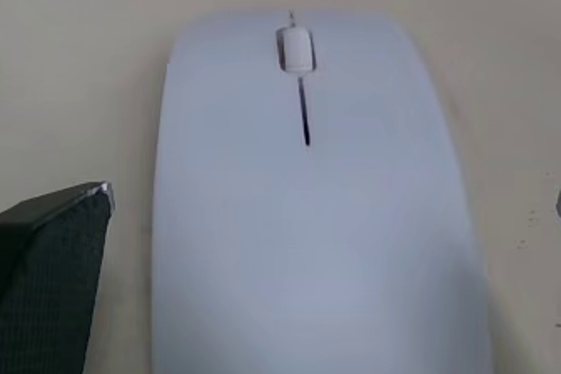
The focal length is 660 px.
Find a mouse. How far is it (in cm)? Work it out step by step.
Pixel: (324, 353)
Edges: (152, 257), (481, 257)
Apparent size = 481 - 152 = 329 px
True size ≈ 6.0 cm
Distance = focal length * true size / apparent size = 660 * 6.0 / 329 = 12.0 cm
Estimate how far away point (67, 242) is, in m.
0.08
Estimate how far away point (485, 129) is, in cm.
15.4
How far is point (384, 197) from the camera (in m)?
0.12
